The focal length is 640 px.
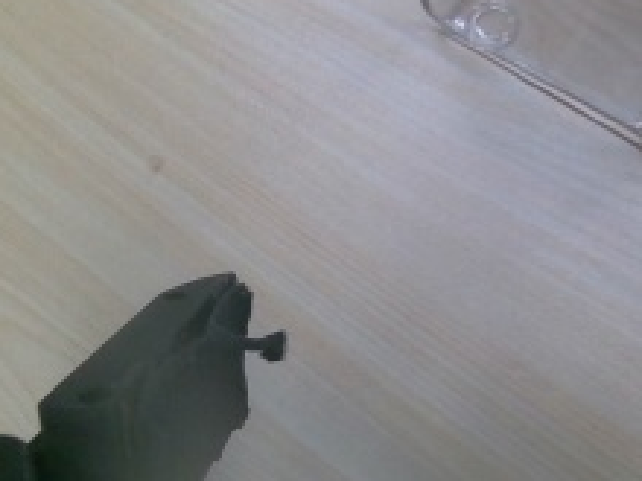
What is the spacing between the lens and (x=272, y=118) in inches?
8.51

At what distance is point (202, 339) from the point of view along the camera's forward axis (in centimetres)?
8.3

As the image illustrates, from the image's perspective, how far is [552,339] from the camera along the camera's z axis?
17.3 cm

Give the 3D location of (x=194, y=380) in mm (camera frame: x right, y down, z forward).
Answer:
(-15, 17, 81)

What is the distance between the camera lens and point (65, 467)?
2.70 inches

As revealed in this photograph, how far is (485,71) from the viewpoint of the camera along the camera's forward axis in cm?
19.3

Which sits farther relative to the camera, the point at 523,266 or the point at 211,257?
the point at 211,257

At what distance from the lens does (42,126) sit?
0.248m

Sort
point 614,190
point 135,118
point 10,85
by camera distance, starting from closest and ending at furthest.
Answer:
1. point 614,190
2. point 135,118
3. point 10,85

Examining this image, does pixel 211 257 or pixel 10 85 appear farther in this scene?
pixel 10 85

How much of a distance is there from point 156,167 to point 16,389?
90 mm

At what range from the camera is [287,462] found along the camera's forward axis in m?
0.195

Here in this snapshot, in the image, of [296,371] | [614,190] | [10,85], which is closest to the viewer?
[614,190]

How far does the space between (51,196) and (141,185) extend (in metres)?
0.036

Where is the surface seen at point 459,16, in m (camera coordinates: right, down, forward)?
(0.044, -0.071, 0.199)

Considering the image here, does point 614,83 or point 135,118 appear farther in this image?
point 135,118

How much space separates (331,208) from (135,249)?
7.0 centimetres

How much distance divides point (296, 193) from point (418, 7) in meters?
0.072

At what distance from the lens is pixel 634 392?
6.42 inches

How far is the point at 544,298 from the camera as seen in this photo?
0.578 feet

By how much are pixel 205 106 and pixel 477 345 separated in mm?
121

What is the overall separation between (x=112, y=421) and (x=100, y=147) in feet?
0.609

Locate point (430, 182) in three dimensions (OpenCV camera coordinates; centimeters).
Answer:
(3.4, -1.8, 19.4)
